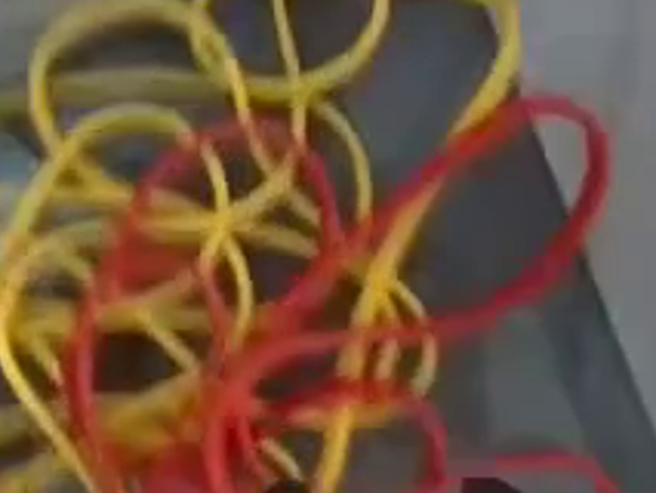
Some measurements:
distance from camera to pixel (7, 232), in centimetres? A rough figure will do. 15 centimetres.
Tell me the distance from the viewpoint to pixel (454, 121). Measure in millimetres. 163 millimetres.
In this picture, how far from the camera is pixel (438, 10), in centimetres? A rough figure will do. 16 centimetres.
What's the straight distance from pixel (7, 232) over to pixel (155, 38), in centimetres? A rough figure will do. 4 centimetres.
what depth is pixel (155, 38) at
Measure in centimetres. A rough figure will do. 15 centimetres.
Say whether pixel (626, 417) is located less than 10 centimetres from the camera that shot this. No.
